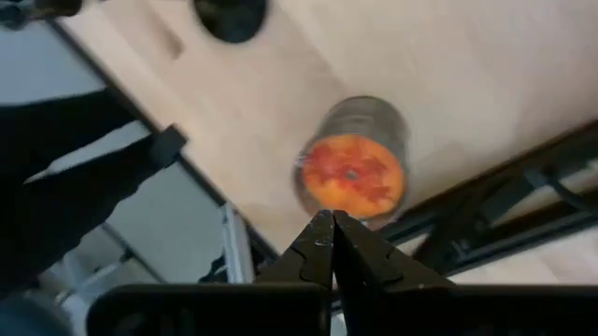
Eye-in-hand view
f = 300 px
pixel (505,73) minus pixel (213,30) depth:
-1.6 inches.
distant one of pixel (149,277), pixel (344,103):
Pixel (149,277).
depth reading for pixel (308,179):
8.3 inches.
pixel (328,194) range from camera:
8.3 inches.
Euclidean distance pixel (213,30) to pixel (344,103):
5.1 inches.
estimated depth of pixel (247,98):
11.5 inches.
